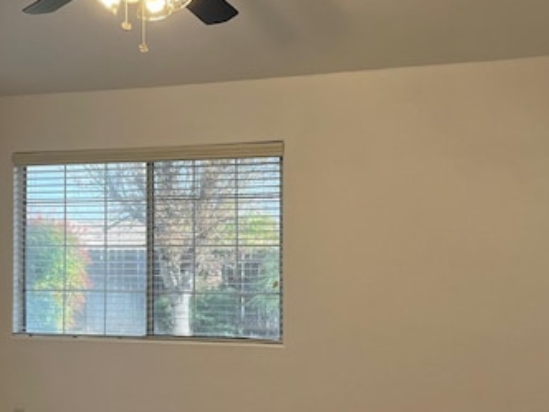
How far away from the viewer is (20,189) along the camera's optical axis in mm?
4882

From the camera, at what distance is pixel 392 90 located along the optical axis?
14.0 feet

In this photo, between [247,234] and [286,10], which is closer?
[286,10]

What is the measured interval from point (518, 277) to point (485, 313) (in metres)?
0.24

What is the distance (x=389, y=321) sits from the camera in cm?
420

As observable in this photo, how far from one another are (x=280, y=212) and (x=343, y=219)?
0.37 meters

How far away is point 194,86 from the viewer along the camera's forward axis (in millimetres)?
4563

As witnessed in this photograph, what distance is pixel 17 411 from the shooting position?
15.6 ft

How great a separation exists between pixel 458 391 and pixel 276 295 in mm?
1088

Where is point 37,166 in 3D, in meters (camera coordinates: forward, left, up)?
(4.86, 1.48, 0.25)

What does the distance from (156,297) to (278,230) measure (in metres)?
0.84

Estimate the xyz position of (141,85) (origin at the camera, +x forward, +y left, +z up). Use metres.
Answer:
(4.61, 0.78, 0.70)

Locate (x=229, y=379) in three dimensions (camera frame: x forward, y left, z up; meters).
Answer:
(4.42, 0.26, -0.98)

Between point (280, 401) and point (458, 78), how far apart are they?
196 cm

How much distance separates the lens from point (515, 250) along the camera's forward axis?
13.4 ft

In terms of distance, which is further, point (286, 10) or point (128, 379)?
point (128, 379)

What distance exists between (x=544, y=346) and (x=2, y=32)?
3.17m

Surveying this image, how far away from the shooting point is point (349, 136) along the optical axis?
14.2 feet

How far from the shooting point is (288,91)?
4.42m

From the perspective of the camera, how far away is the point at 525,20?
3.77 metres
